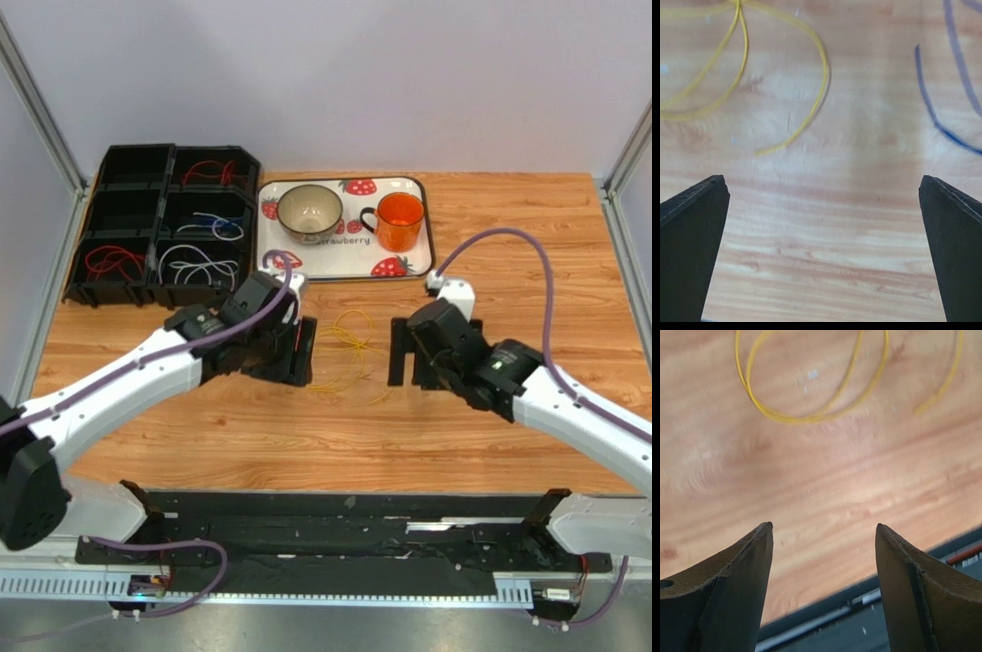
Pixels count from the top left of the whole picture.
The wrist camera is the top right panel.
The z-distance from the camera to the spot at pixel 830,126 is 0.27m.
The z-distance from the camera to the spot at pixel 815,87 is 0.26m.
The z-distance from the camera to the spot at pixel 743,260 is 0.30m.
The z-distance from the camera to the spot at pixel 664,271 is 0.09m.
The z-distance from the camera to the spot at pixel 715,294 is 0.31m.
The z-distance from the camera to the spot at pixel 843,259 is 0.28m.
